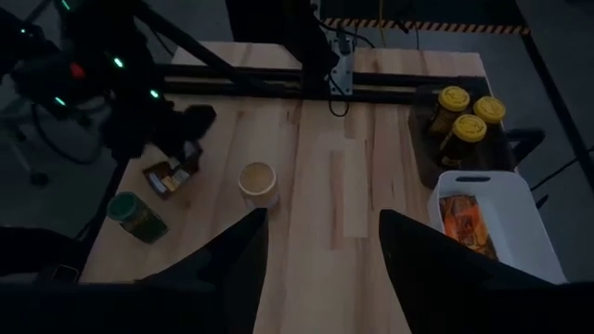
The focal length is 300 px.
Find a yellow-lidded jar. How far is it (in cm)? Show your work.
Position in the image: (455, 97)
Edge pixels: (441, 134), (457, 87)
Size in the image = sqrt((457 - 441)^2 + (134 - 87)^2) = 50 px
Physical size: about 8.8 cm
Depth = focal length * physical size / size in the image = 300 * 8.8 / 50 = 52.8 cm
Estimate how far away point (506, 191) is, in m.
0.50
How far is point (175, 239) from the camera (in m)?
0.52
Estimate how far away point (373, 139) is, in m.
0.62
